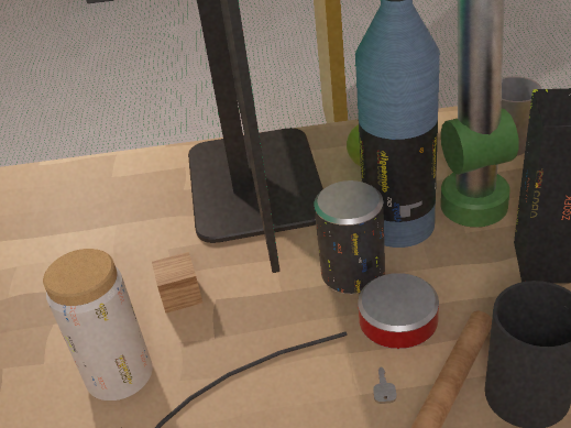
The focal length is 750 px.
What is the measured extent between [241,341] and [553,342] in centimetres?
32.1

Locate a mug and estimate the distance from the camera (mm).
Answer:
(529,370), 634 mm

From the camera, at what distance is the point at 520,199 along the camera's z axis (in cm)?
82.7

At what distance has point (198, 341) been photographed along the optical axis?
0.816 meters

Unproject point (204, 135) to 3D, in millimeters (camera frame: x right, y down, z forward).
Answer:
(-253, -244, 2391)

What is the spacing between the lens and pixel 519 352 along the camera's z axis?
2.058ft

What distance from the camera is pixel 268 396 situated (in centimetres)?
74.8

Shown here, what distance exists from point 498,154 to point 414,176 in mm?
107

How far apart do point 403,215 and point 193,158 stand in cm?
34.4

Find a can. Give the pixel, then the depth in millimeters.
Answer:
(398, 310), 770 millimeters

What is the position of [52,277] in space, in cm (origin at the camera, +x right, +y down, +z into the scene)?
(-20.8, 5.7, 69.0)

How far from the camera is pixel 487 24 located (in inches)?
30.53

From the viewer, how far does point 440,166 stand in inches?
39.86

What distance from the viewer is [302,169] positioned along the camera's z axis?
40.25 inches

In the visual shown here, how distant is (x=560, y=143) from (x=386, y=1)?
0.217 metres

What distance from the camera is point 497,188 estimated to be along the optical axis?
907mm

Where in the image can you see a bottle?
[399, 113]
